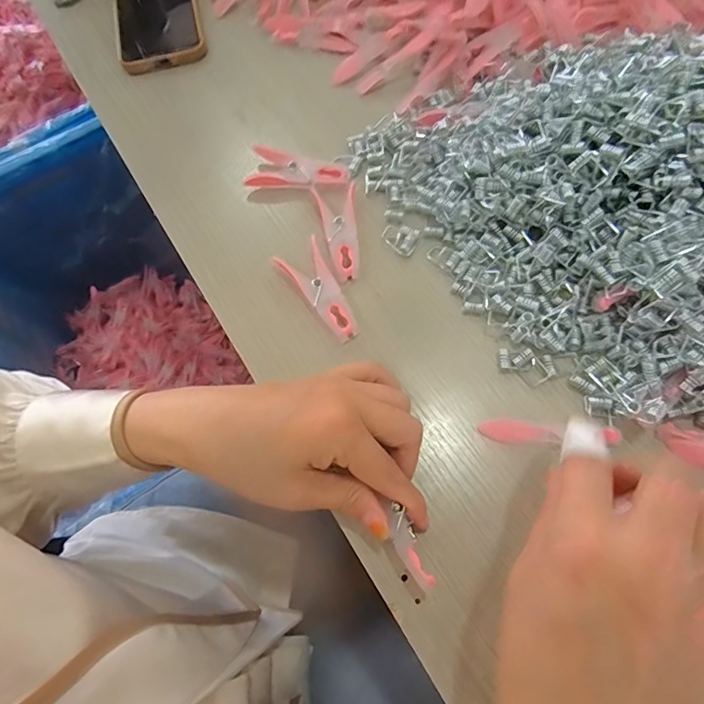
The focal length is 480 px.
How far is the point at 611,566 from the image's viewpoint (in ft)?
0.553

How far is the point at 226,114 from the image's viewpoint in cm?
45.7

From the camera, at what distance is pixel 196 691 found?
0.237 m

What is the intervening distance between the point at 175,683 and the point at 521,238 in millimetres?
326

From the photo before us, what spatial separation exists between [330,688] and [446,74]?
0.524 m

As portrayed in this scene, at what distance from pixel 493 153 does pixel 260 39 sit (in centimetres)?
25.8

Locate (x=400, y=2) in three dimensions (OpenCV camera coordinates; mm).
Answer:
(42, -308, 420)

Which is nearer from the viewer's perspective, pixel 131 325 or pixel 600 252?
pixel 600 252

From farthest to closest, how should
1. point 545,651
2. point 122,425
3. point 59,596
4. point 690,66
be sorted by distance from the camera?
point 690,66 → point 122,425 → point 59,596 → point 545,651

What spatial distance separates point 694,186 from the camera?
288 millimetres

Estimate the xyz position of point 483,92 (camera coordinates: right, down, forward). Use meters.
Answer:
(0.101, -0.200, 0.367)

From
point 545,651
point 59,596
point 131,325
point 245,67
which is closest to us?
point 545,651

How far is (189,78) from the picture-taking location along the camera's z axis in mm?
435

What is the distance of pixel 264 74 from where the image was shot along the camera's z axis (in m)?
0.439

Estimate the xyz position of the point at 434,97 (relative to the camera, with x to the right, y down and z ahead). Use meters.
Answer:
(0.067, -0.207, 0.388)

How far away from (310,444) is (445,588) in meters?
0.115

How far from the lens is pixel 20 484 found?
0.286 metres

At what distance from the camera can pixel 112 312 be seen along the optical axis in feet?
3.331

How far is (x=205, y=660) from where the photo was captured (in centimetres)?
25.7

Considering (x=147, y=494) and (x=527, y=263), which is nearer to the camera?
(x=527, y=263)

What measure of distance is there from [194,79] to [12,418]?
1.087 feet

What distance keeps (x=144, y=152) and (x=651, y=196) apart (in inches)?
16.85

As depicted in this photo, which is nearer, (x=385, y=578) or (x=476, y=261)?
(x=385, y=578)
